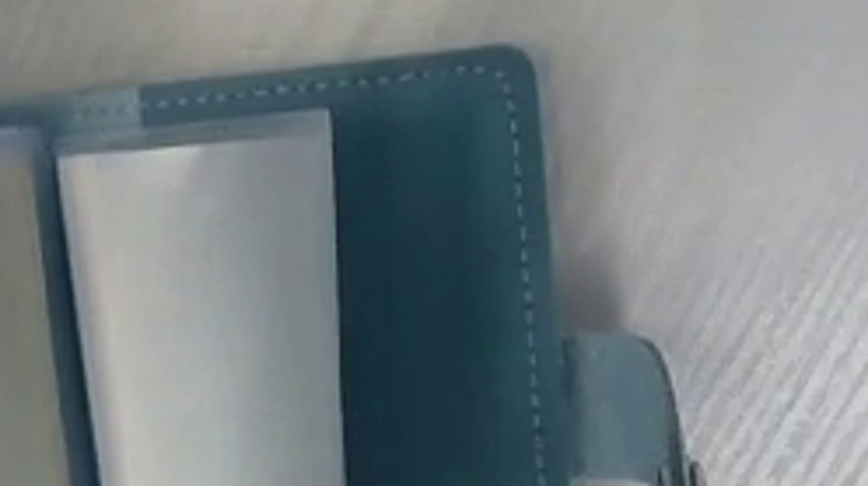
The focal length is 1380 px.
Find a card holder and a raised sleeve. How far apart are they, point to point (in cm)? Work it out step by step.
Card holder: at (439, 323), depth ≈ 20.1 cm
Raised sleeve: at (211, 428), depth ≈ 20.9 cm
Gap across the image ≈ 3.7 cm
Depth gap = 20.9 - 20.1 = 0.8 cm
Distance = √(gap across the image² + depth gap²) = √(3.7² + 0.8²) = 3.8 cm
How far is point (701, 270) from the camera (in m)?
0.20
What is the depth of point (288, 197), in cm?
20.1
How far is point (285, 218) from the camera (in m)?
0.20
